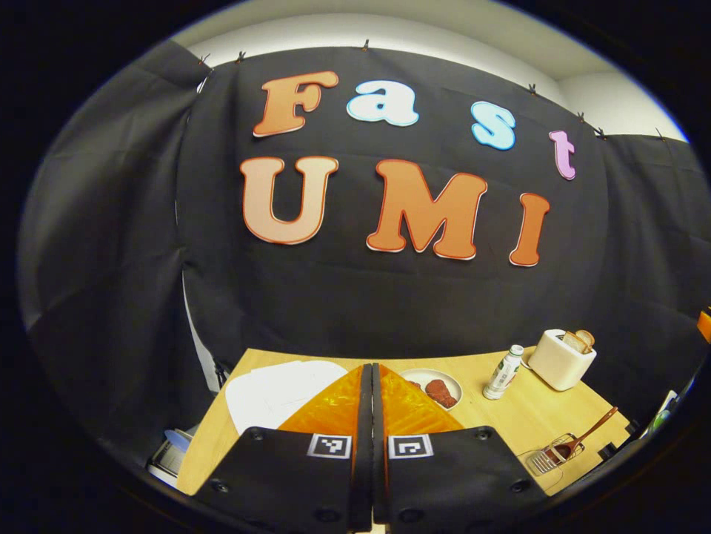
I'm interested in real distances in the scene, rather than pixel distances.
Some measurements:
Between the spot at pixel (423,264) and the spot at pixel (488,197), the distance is 34.2 centimeters.
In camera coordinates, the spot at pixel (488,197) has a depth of 66.1 centimeters.
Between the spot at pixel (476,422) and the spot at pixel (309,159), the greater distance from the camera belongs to the spot at pixel (309,159).
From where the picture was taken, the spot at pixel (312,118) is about 61.0 centimeters away.
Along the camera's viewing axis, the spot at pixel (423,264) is 72.4 centimeters out.
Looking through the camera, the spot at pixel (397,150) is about 63.4 centimeters away.
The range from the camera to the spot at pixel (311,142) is 63.3 centimeters.
